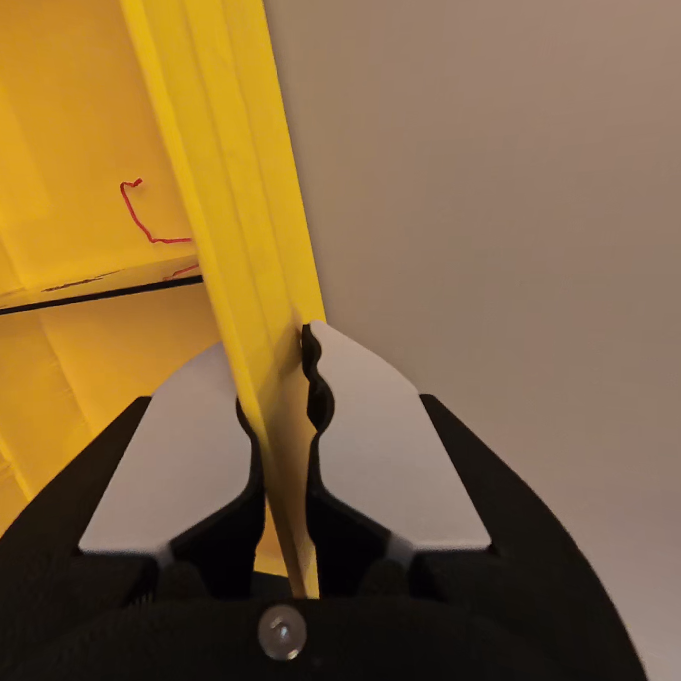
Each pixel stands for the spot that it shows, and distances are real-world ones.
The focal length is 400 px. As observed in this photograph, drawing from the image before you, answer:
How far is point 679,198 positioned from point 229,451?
15.5cm

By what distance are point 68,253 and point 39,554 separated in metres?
0.183

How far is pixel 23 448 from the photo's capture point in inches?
8.17

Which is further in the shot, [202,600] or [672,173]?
[672,173]

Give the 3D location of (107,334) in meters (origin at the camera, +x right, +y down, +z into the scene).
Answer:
(-0.129, -0.003, 0.205)

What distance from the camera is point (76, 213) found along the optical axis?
18.4 centimetres

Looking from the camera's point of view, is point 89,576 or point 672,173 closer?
point 89,576

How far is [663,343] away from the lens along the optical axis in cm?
15.7

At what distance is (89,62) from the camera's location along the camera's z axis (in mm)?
159

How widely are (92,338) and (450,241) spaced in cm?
18.9

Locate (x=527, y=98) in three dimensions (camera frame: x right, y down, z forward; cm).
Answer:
(5.7, -7.7, 14.0)

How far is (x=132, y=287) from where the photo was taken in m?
0.140

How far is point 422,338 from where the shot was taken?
7.01 inches

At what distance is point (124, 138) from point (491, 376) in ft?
0.613

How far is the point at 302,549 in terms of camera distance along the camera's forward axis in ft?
0.397

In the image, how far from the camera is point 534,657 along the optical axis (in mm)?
51

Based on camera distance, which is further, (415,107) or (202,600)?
(415,107)

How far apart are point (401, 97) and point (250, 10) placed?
0.186ft

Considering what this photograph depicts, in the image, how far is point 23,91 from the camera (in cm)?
16.9

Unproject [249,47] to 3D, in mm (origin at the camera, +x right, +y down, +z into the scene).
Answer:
(-27, -84, 116)

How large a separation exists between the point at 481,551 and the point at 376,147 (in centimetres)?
13.8
